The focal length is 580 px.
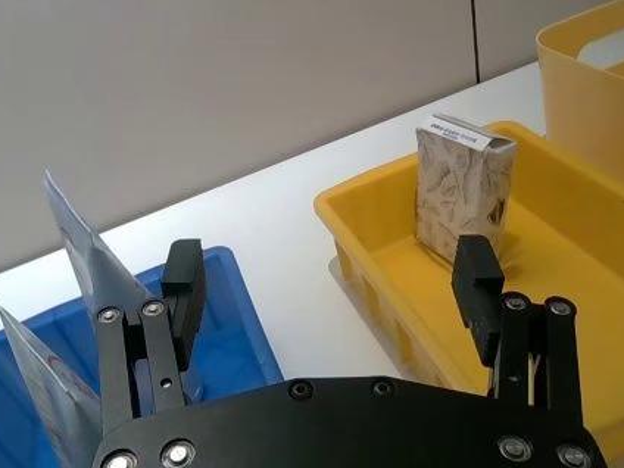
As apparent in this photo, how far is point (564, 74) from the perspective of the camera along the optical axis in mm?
417

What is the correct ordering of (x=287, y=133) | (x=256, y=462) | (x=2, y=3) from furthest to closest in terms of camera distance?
(x=287, y=133), (x=2, y=3), (x=256, y=462)

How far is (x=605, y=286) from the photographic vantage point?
1.258ft

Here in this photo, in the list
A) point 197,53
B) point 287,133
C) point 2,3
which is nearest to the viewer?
point 2,3

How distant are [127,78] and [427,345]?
354 mm

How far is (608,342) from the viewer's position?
356 mm

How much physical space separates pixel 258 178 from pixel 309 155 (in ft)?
0.22

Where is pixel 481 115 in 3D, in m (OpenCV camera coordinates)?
(0.186, -0.130, 0.627)

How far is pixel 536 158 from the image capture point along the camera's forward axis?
417mm

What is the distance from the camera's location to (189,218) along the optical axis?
1.888 feet

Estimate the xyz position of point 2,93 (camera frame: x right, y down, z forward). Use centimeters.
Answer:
(-25.2, -11.4, 46.0)

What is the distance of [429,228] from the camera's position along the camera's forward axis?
0.45 metres

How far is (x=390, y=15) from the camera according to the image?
23.65 inches

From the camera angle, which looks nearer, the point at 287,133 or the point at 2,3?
the point at 2,3

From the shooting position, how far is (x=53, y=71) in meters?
0.47

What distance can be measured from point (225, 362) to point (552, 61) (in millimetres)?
326

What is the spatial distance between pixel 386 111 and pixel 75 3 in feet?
1.16

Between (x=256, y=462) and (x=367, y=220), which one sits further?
(x=367, y=220)

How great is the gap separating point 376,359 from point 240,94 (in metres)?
0.30

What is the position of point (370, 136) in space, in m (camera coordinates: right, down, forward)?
(0.066, -0.112, 0.655)

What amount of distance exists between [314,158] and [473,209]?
28.0cm

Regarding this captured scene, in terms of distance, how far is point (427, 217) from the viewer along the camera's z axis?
44.0cm
